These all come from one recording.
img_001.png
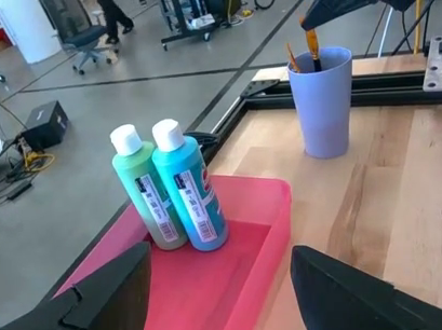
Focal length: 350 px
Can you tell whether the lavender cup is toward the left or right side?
right
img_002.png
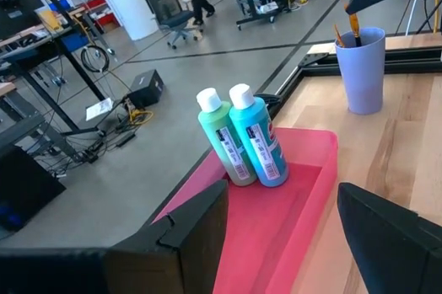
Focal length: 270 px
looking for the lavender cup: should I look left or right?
right
